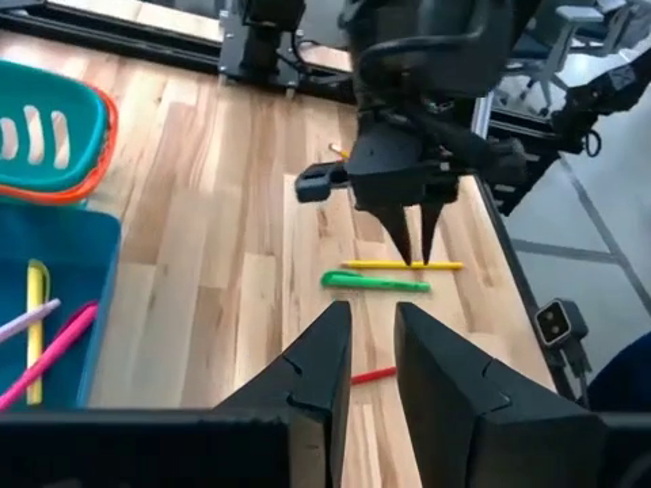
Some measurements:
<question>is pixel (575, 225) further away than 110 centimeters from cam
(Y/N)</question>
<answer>Y.</answer>
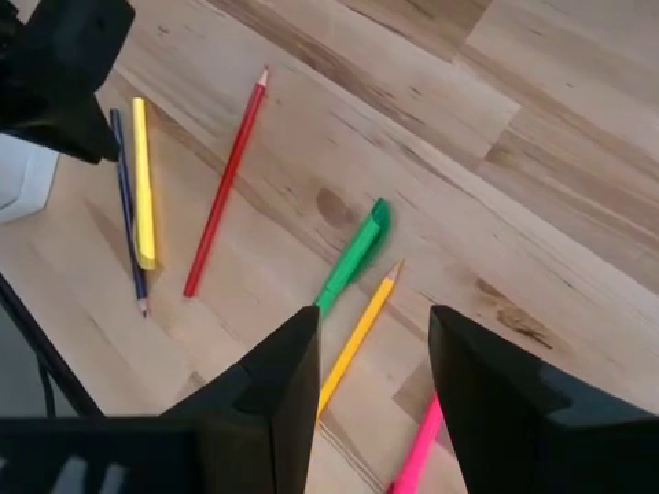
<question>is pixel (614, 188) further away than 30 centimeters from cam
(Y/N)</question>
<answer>N.</answer>
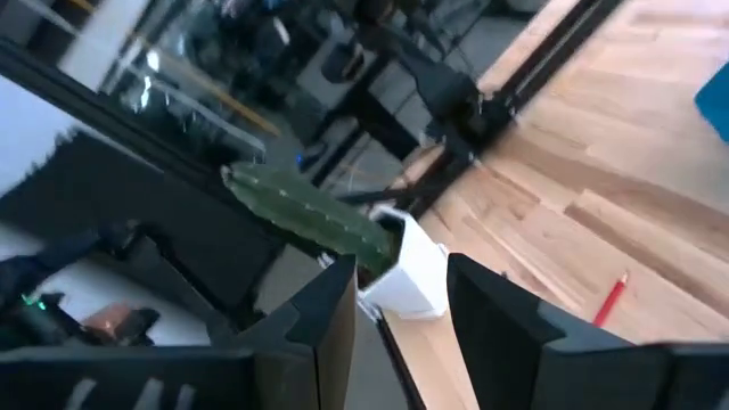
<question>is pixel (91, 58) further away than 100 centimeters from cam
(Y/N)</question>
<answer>Y.</answer>
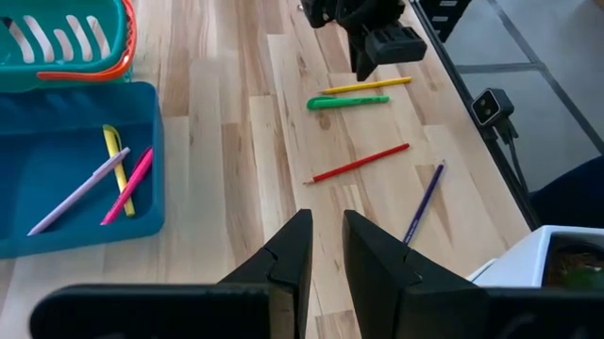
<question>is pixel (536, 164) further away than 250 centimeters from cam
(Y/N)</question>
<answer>N.</answer>
